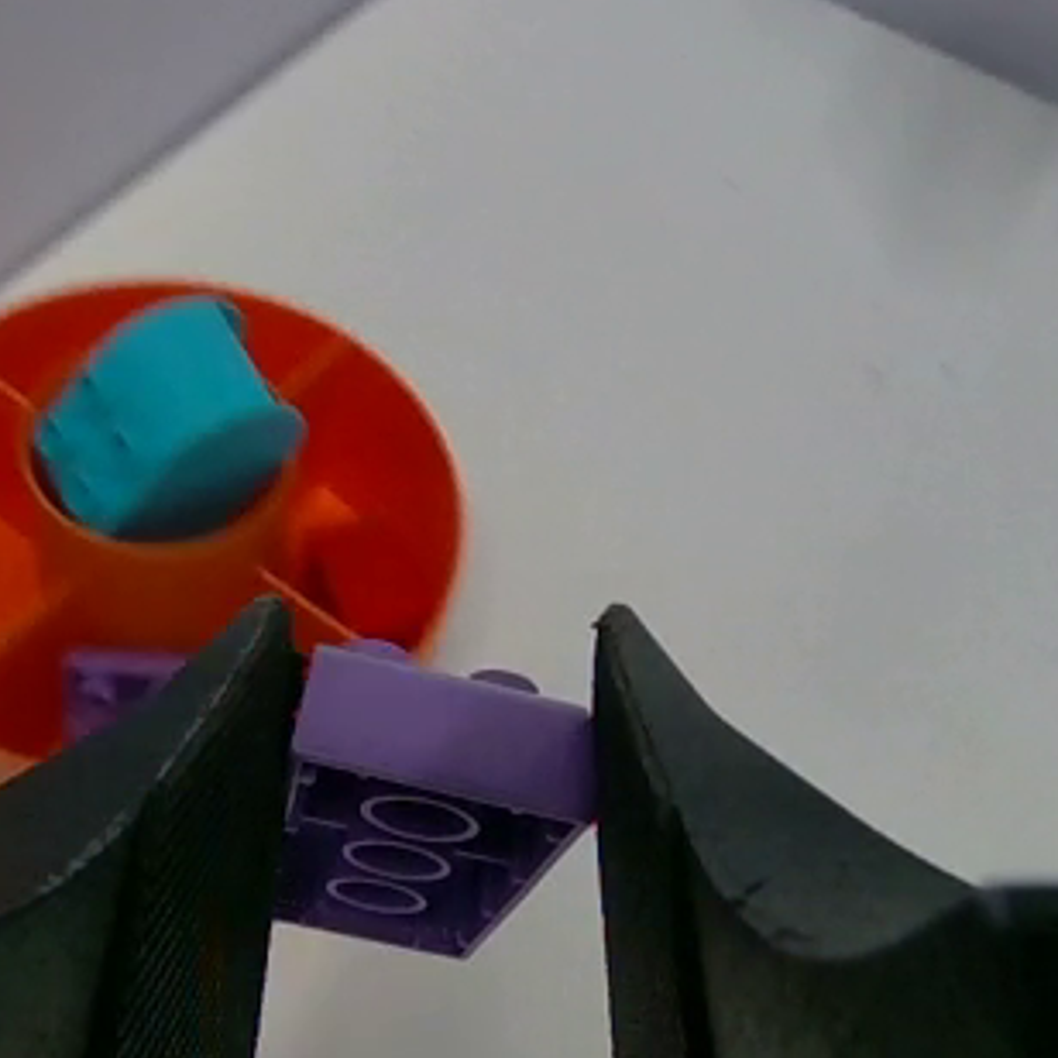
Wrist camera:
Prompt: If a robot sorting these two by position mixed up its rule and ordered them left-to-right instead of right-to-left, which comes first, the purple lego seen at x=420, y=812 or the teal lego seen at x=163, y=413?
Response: the teal lego

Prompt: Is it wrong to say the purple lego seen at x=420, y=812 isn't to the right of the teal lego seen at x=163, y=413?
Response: yes

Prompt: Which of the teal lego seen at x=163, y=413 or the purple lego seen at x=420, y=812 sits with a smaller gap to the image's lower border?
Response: the purple lego

